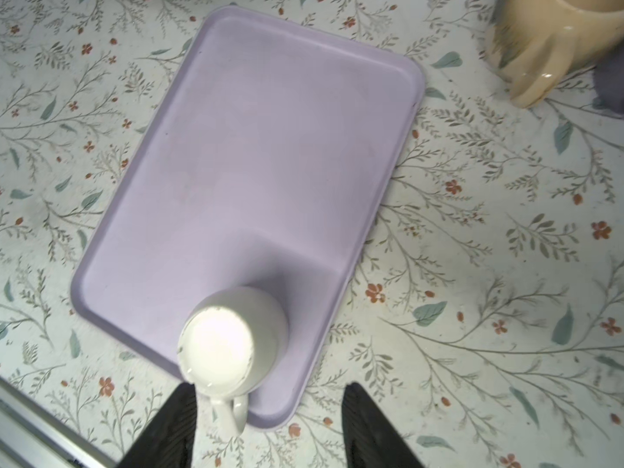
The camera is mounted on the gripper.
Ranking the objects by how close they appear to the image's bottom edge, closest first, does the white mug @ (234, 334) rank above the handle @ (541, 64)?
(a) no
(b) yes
(b) yes
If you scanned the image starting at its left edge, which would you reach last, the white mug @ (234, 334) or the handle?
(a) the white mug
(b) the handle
(b) the handle
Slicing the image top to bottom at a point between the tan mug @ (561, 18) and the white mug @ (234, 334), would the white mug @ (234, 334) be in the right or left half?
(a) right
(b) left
(b) left
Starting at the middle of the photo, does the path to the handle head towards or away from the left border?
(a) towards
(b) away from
(b) away from
